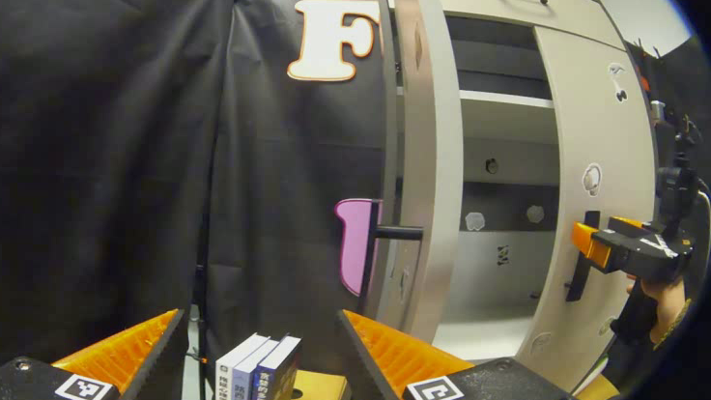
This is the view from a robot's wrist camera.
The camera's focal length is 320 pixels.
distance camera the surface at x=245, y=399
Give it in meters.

~0.453 meters

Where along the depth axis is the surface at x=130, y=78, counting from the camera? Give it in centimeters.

~38.3 centimeters

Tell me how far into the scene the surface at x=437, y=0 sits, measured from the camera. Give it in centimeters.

~15.1 centimeters

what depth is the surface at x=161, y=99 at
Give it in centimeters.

~46.4 centimeters

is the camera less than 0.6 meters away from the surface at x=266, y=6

no

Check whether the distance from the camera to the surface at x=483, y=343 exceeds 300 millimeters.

yes

